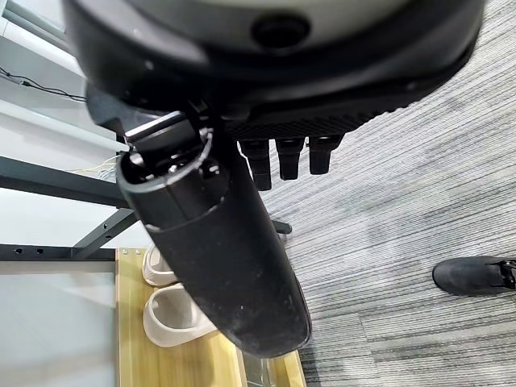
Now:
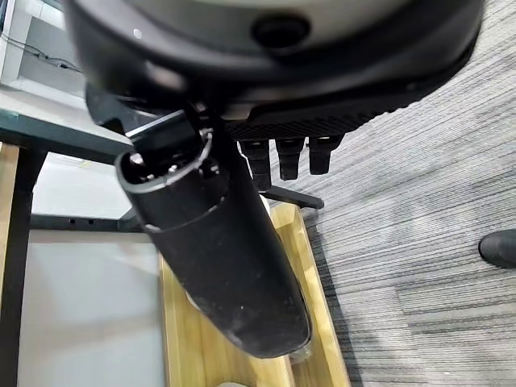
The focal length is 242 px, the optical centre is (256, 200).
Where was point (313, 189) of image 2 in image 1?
[281, 214]
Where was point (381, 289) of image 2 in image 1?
[346, 315]
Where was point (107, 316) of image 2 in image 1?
[53, 356]
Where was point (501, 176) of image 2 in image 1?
[449, 207]
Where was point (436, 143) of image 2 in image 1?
[391, 174]
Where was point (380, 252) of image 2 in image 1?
[344, 278]
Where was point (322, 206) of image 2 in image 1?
[290, 231]
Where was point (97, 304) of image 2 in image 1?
[41, 342]
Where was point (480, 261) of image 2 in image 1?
[434, 288]
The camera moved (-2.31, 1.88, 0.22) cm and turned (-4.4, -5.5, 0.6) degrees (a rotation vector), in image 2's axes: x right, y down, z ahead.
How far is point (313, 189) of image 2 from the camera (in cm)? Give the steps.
Same point in image 1: (281, 214)
Lens distortion: small
Without the rotation = (281, 214) rotated by (4.4, 5.5, -0.6) degrees = (305, 195)
Shift in x = 305 - 313 = -8 px, too small to triangulate
Estimated depth ≈ 72.2 cm
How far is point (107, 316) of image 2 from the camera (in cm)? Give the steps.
Same point in image 1: (53, 356)
Lens distortion: small
Without the rotation = (53, 356) rotated by (4.4, 5.5, -0.6) degrees = (98, 323)
Shift in x = 98 - 107 = -9 px, too small to triangulate
Estimated depth ≈ 47.2 cm
